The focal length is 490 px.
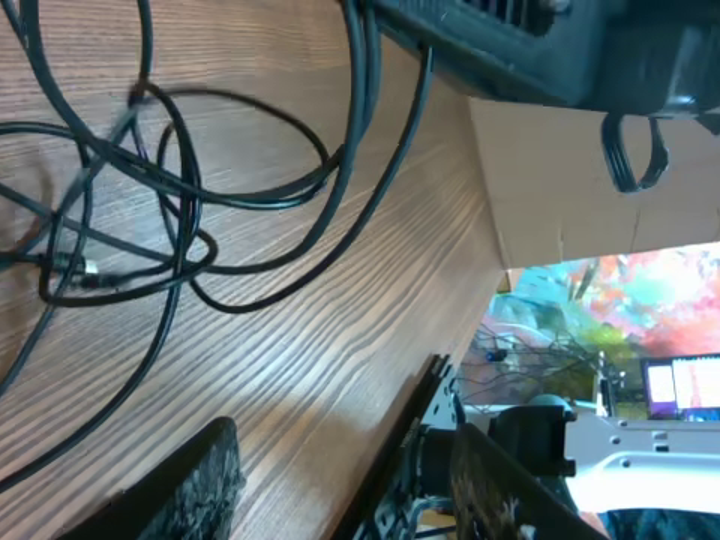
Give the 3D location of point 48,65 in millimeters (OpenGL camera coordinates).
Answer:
(-150, 98, -229)

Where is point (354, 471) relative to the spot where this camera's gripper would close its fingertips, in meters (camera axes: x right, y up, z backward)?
(-0.002, -0.141, -0.326)

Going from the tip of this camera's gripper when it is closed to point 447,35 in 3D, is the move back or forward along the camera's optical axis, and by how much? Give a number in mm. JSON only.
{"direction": "forward", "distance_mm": 24}

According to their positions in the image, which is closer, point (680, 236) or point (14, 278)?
point (14, 278)

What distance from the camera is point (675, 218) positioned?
784 millimetres

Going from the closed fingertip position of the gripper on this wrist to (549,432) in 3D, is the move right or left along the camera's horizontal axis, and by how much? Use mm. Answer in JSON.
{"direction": "right", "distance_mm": 158}

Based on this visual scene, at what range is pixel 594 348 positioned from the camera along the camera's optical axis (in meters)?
2.487

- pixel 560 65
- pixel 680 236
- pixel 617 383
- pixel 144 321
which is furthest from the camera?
pixel 617 383

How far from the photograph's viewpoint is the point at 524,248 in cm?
90.0

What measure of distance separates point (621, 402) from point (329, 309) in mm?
2488

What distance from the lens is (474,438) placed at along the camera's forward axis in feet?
0.277

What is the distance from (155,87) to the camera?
0.926ft

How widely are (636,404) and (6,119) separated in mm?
2746

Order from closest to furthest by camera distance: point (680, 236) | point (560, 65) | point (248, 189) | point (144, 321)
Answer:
point (560, 65) < point (144, 321) < point (248, 189) < point (680, 236)

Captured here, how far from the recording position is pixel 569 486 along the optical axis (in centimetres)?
36.9

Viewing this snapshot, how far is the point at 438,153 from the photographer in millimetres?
679

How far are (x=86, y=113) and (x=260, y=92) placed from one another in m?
0.147

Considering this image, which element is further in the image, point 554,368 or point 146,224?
point 554,368

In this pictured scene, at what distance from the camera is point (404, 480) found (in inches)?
17.15

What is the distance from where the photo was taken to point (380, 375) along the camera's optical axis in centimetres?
47.9

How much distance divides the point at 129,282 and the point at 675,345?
2.653m

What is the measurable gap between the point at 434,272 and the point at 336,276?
0.228 meters

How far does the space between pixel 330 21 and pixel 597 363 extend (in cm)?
241.9

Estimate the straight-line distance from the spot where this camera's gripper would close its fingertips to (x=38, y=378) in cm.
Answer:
18.3

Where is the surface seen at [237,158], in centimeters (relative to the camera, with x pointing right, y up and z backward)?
(-8.5, 7.7, -33.6)

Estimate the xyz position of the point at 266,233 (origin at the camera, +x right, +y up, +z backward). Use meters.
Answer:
(-0.068, 0.027, -0.353)

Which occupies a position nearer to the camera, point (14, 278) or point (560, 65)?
point (560, 65)
